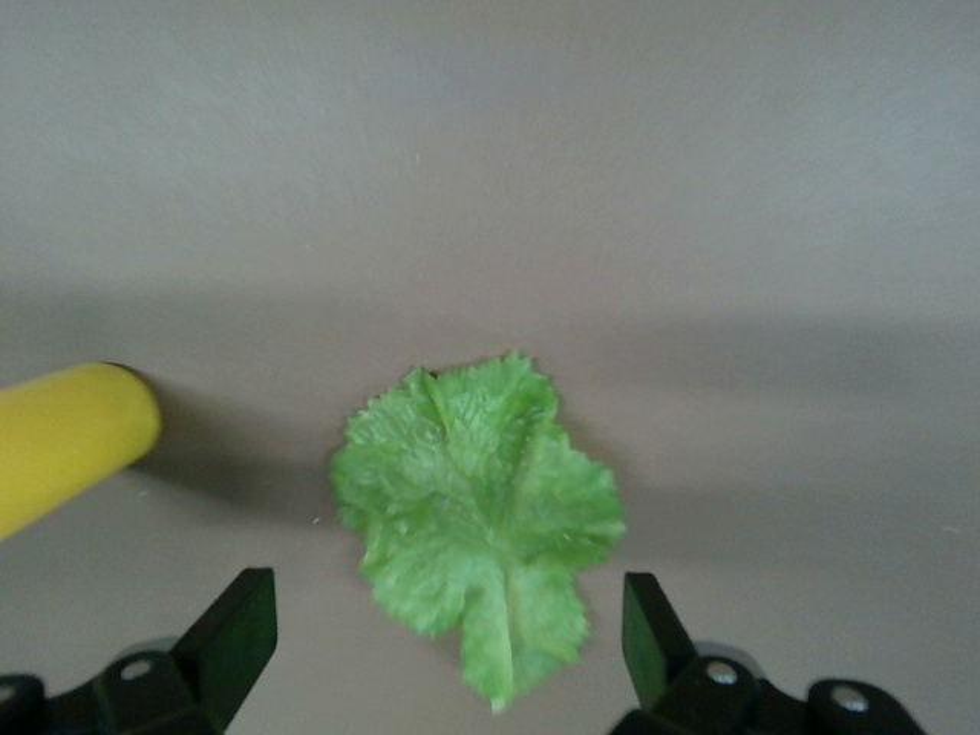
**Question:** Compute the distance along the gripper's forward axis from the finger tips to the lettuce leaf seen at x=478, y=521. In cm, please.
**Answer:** 8.8

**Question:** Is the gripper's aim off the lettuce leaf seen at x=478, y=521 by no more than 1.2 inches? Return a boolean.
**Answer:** true

